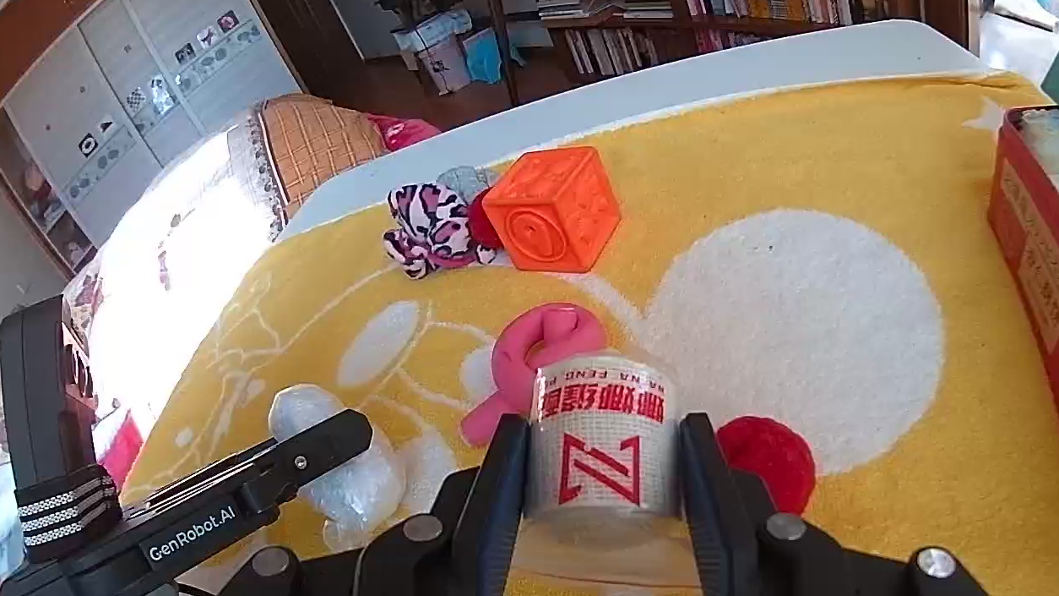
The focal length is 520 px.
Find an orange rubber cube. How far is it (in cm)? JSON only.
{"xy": [552, 209], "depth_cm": 26.8}
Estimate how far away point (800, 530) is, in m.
0.075
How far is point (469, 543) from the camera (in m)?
0.074
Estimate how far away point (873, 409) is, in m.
0.175
